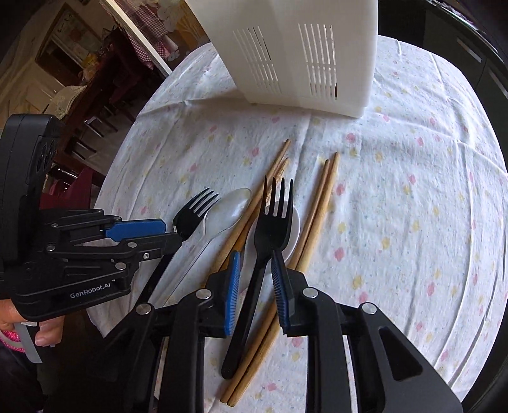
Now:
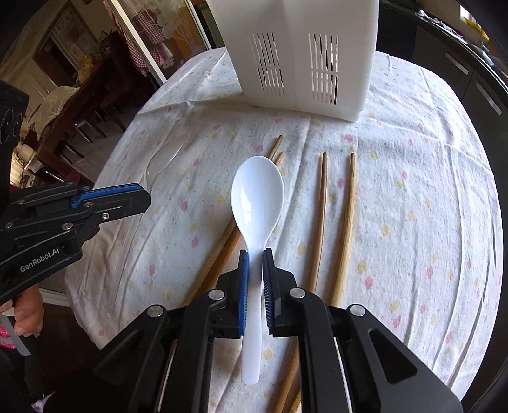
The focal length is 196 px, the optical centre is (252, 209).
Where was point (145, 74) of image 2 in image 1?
[151, 67]
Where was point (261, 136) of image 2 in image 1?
[257, 138]
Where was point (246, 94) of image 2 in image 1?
[242, 91]
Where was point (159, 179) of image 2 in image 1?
[159, 185]
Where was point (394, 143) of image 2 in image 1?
[402, 142]
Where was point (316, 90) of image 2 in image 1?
[314, 85]
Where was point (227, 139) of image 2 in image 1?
[223, 142]
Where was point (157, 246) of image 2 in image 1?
hidden
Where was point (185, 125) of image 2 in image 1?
[183, 127]
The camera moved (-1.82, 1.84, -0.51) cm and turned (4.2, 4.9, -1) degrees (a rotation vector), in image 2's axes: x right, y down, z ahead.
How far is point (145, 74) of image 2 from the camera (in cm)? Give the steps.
Same point in image 1: (151, 67)
Lens distortion: too large to triangulate
Depth by eye ≈ 103.2 cm
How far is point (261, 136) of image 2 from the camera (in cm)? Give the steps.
Same point in image 1: (257, 138)
Lens distortion: small
Without the rotation = (257, 138) rotated by (-4.2, -4.9, 1) degrees = (241, 154)
Shift in x = 241 - 261 = -20 px
Pixels from centre = 241 - 252 = -11 px
Depth = (focal length × move right - pixels from centre × move ahead) / shift = (196 × (-1.82) - (-11) × (-0.51)) / (-20) = (-356.72 - 5.61) / (-20) = -362.33 / (-20) = 18.1 cm
